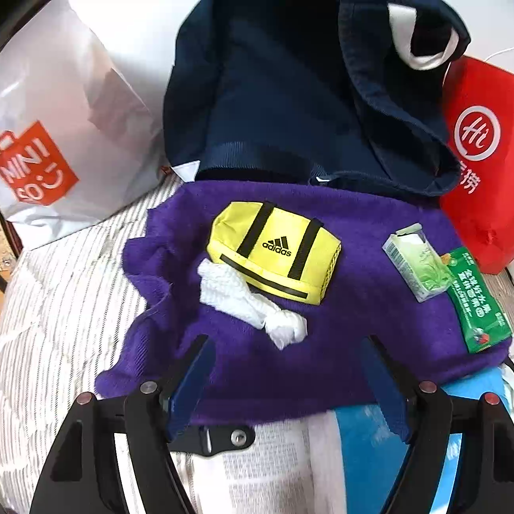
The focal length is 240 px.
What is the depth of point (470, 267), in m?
0.222
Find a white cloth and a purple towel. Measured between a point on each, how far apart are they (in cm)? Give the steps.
White cloth: at (252, 305), depth ~ 16.5 cm
Purple towel: at (331, 356), depth ~ 17.6 cm
Offset across the image ~ 7.1 cm
Depth offset = 17.6 - 16.5 = 1.1 cm
Total distance = sqrt(offset across the image**2 + depth offset**2) = sqrt(7.1**2 + 1.1**2) = 7.2 cm
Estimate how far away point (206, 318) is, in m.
0.176
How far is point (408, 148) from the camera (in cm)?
24.6
